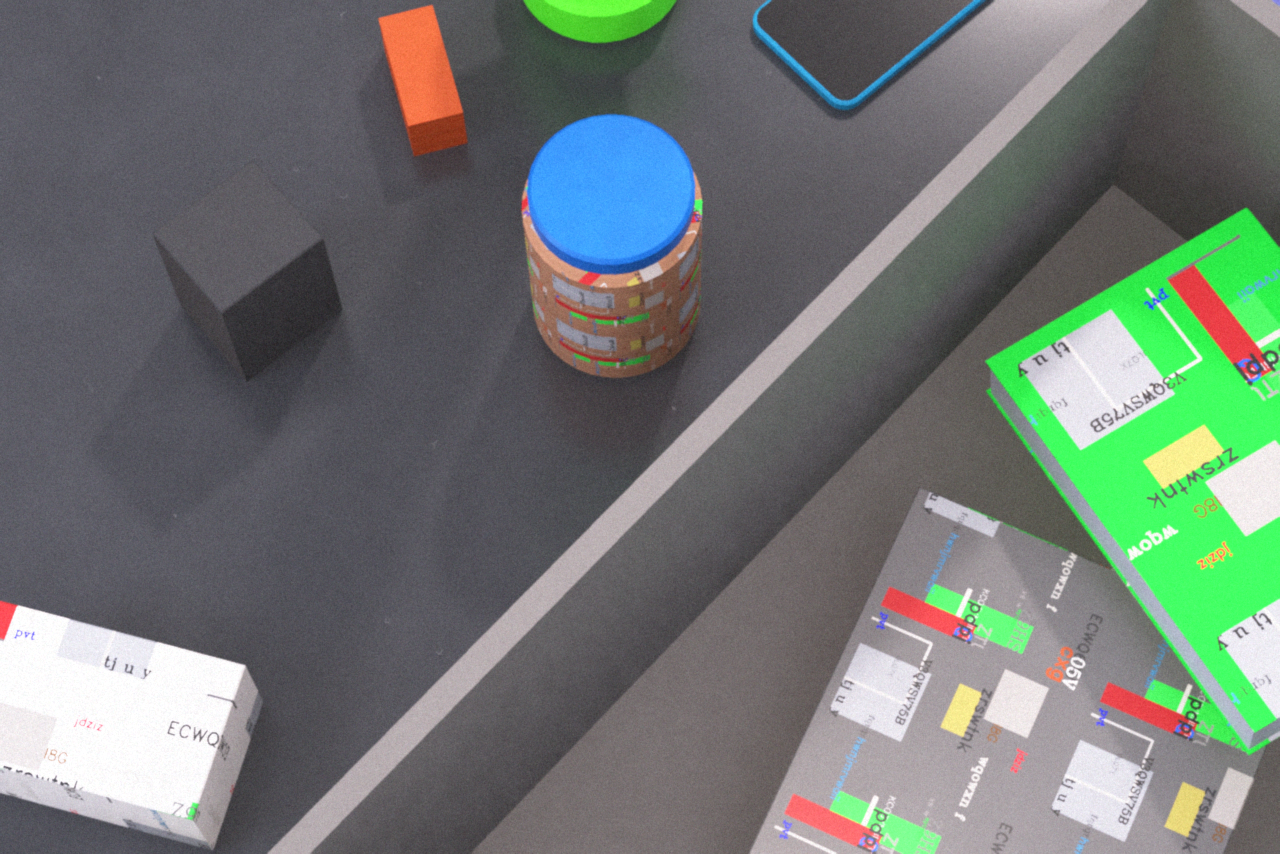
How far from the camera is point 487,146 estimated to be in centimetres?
147.7

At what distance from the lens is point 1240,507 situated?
1273 mm

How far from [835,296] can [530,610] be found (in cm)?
19.3

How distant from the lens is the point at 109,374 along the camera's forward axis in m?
1.430

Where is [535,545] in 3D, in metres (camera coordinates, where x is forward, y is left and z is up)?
(1.391, 0.052, -0.059)

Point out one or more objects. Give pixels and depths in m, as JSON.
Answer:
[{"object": "jar", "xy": [613, 245], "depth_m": 1.305}]

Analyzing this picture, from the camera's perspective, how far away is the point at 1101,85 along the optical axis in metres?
1.291

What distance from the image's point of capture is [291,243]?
1361 millimetres

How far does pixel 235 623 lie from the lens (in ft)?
4.520

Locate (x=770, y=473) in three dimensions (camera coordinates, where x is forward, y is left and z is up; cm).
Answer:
(129.1, -6.1, -2.2)

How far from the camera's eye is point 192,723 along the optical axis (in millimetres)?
1295

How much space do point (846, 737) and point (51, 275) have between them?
0.489m

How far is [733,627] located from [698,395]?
12.7 cm

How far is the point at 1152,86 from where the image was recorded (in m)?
1.357

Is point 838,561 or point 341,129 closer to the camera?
point 838,561

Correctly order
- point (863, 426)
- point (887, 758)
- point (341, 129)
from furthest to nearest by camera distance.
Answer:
point (341, 129)
point (863, 426)
point (887, 758)

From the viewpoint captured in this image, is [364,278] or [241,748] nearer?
[241,748]

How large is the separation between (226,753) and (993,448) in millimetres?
412
